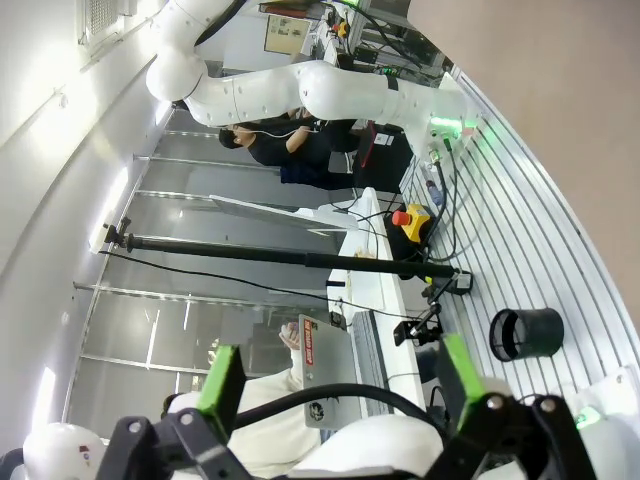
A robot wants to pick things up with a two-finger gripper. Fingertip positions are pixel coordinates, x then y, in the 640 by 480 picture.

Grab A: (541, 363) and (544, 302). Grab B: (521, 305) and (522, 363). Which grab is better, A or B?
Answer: B

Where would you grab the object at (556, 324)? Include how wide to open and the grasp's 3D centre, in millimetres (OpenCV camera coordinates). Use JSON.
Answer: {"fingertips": [[520, 363], [522, 305]], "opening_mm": 90, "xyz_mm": [309, 132, 481]}

